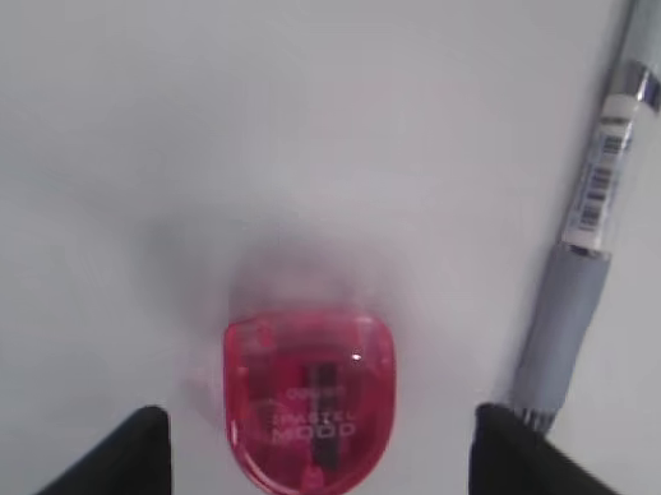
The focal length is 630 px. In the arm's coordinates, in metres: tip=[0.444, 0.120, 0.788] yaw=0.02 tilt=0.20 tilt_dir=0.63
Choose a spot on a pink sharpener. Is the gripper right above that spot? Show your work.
Pink sharpener: pixel (310, 406)
Going straight down, the gripper lands at: (312, 422)
Gap right in the picture ≈ 0.000 m
Gap up in the picture ≈ 0.004 m
Picture right, in the arm's axes = (cos(yaw), sin(yaw)) = (cos(0.02), sin(0.02)) = (1.000, 0.020)
Picture up, in the arm's axes = (-sin(yaw), cos(yaw)) = (-0.020, 1.000)
Move = gap right × picture right + gap up × picture up = 0.000 × (1.000, 0.020) + 0.004 × (-0.020, 1.000) = (0.000, 0.004) m
New position = tip + move = (0.444, 0.120) + (0.000, 0.004) = (0.444, 0.124) m
Distance to move = √(0.000² + 0.004²) = 0.004 m
Lined up (within 0.02 m)? 0.004 < 0.02, so yes
